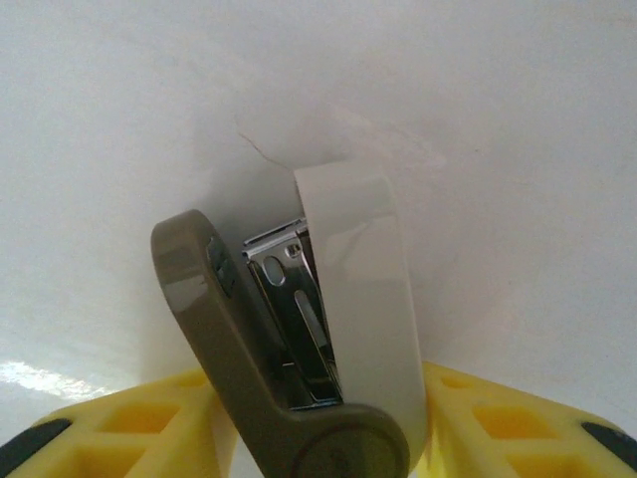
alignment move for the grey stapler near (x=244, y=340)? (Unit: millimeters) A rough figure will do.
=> Shift 13 mm to the left and 28 mm up.
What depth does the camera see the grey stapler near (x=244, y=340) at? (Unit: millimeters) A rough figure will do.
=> About 65 mm from the camera.
